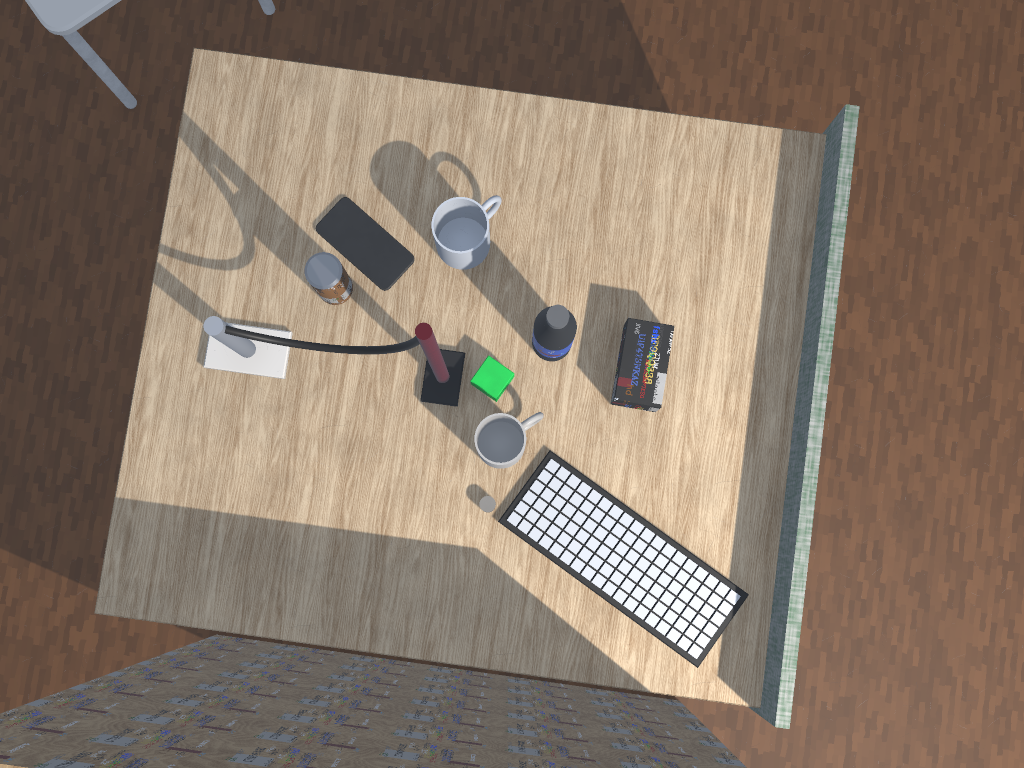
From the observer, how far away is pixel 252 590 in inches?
72.77

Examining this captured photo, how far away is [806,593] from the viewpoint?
2746 millimetres

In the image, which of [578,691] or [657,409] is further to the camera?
[578,691]

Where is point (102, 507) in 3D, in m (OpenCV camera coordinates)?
(-0.895, 0.270, 2.761)

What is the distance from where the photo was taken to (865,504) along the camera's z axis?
2.768 metres

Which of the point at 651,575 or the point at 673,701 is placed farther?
the point at 673,701

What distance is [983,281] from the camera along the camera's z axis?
9.270ft

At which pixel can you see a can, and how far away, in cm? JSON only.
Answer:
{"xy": [328, 278], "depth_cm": 176.5}

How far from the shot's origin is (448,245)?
190.4cm

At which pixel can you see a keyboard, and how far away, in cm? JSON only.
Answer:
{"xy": [623, 558], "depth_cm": 184.2}

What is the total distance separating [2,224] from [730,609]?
1897mm

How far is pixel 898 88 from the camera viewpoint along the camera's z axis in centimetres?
287.6

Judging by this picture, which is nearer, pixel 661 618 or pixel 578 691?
pixel 661 618

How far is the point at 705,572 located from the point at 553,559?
222mm

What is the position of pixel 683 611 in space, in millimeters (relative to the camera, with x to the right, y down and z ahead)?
(249, 330, 1834)

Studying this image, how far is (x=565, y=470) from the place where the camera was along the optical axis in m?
1.853

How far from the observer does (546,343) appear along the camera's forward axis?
1.744m

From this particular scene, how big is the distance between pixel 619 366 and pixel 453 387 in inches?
9.75

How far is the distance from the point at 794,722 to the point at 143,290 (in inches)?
67.35
